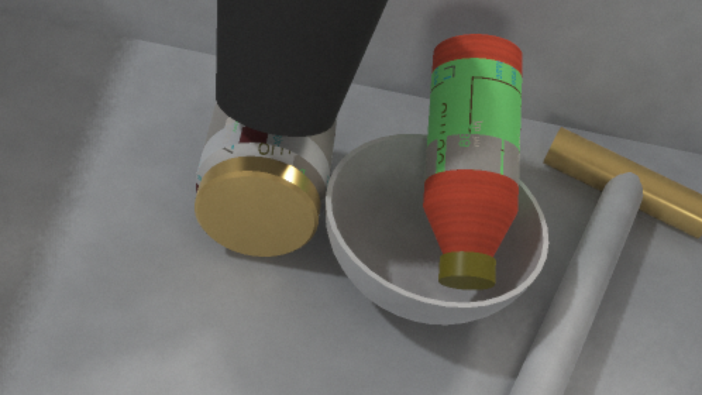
Find the distance between the cup at (295,17) and the camera. Tell me briefly. -> Somewhere near 0.444 metres.
Estimate how far the jar at (261,186) lies from the hammer at (575,306) in the physical scene. Tell me briefly. -> 0.186 metres
please estimate depth for the jar at (261,186)
Tell me briefly. -> Around 0.500 metres.
Depth estimate for the bowl at (406,241), please. Tell me briefly. -> Approximately 0.570 metres.
What depth would a depth sensor at the camera report for the hammer at (575,306)? Tell me briefly. -> Roughly 0.534 metres.
Estimate depth: the surface at (573,154). Answer in a sentence. -> The depth is 0.627 metres.
